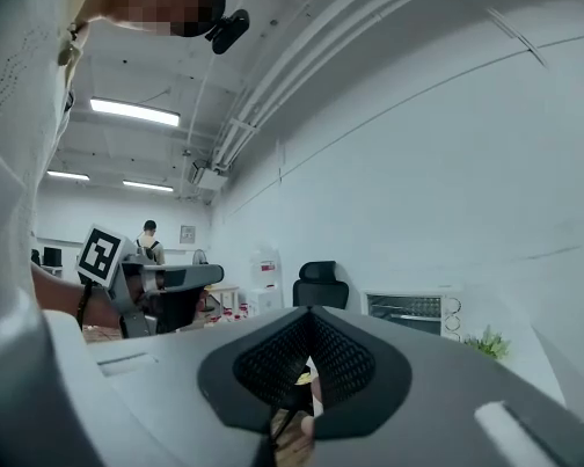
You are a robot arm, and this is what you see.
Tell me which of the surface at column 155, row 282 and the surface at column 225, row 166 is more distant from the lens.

the surface at column 225, row 166

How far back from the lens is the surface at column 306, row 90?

1.75 m

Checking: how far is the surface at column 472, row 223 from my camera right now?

0.58 m

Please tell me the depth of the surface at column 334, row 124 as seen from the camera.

1.37 m

